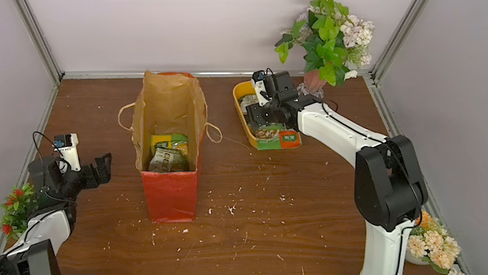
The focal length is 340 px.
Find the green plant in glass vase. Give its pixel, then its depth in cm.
(327, 33), 88.8 cm
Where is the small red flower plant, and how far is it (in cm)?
(20, 204), 75.7 cm
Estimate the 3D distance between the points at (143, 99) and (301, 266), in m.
0.566
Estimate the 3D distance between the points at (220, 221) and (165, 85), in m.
0.390
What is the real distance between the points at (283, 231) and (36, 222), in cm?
59.2
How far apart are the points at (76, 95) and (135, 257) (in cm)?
60.3
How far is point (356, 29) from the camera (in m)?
0.919
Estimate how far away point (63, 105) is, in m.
1.169
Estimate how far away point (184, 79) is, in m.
0.914
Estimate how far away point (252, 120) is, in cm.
91.5
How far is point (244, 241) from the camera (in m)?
0.861
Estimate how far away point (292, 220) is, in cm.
89.6
